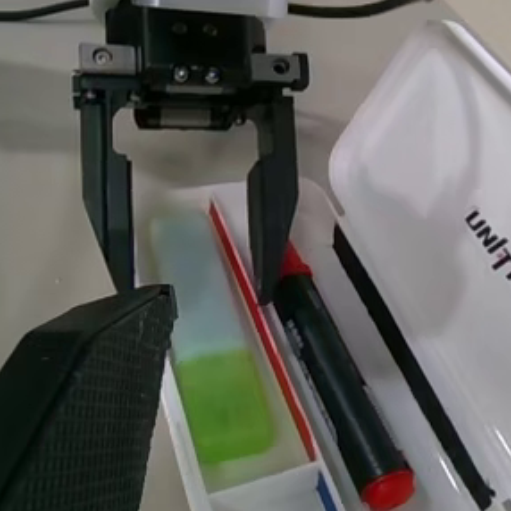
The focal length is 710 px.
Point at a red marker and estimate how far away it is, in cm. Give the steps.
Pixel: (340, 399)
Edge pixels: (313, 390), (356, 368)
Size in pixels = √((356 - 313)² + (390 - 368)²) = 48 px
True size ≈ 1.7 cm
Distance from the camera = focal length · true size / size in pixels = 710 · 1.7 / 48 = 25.1 cm
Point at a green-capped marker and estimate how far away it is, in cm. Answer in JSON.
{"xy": [204, 360], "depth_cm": 24.6}
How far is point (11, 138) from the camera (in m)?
0.333
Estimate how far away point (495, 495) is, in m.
0.232
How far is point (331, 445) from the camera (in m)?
0.241
